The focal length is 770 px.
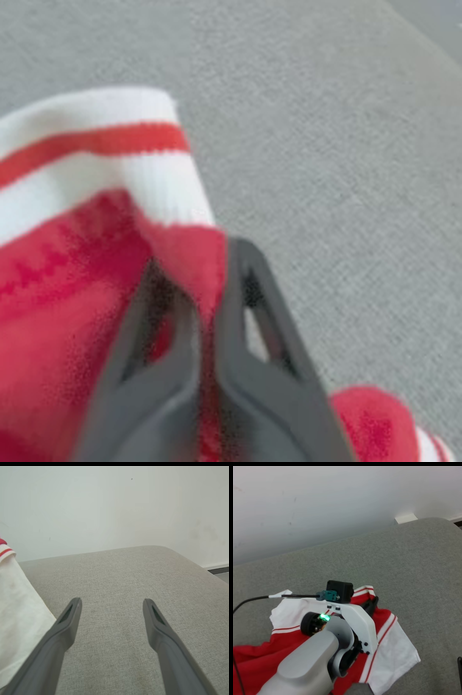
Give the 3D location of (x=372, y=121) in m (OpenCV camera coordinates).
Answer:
(0.069, -0.055, 0.382)

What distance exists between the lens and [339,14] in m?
0.439

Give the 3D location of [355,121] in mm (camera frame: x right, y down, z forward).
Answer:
(60, -54, 375)

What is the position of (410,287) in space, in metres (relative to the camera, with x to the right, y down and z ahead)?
(0.070, 0.022, 0.313)

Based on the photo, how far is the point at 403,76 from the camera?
1.402ft

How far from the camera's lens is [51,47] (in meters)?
0.302

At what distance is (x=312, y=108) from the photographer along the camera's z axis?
1.193 ft

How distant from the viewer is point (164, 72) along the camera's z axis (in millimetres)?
324

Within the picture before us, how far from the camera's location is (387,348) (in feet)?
0.937

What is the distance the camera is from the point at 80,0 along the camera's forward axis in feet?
1.093

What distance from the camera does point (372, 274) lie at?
306 mm

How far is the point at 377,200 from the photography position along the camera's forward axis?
1.118 ft
